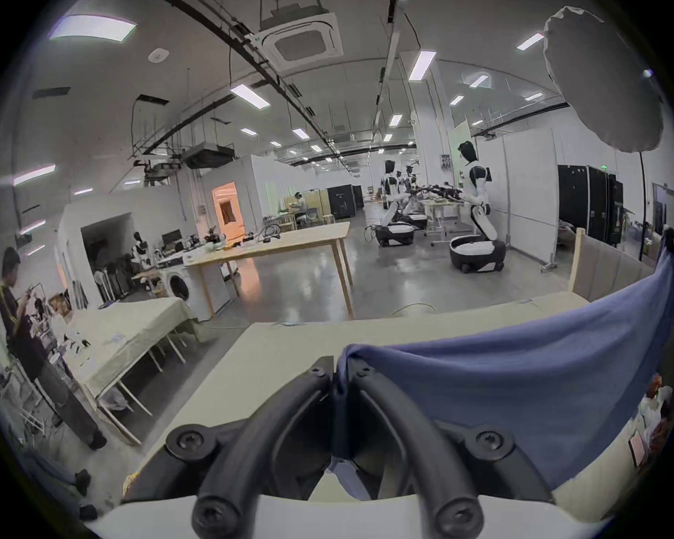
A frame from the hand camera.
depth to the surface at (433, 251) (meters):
3.13
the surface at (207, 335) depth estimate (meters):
1.85
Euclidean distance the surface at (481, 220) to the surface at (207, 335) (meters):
3.38
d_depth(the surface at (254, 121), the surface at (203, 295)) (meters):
4.13
